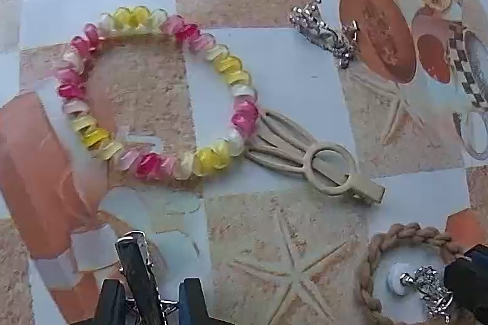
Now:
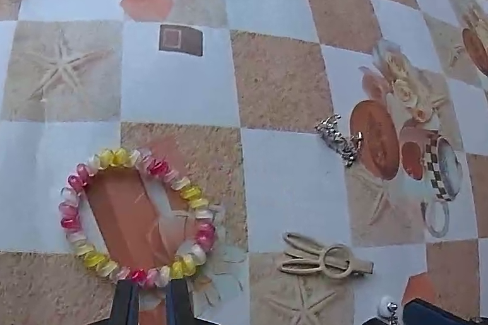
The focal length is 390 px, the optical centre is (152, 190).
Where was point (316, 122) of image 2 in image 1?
[290, 12]
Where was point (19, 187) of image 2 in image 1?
out of view
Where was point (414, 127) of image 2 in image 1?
[430, 16]
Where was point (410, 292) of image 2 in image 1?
[453, 237]
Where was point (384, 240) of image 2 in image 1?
[407, 167]
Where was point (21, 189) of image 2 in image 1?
out of view
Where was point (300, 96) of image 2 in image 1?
out of view
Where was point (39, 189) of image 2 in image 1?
out of view
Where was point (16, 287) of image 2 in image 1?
out of view
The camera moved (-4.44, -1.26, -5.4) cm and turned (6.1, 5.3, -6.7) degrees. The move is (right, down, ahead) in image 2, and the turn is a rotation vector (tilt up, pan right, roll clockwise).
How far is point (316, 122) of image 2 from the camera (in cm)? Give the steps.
Match in image 1: (290, 12)
Lens distortion: too large to triangulate
Depth ≈ 21.4 cm
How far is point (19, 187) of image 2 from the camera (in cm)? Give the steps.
Match in image 1: out of view, so can't triangulate
Depth ≈ 18.4 cm
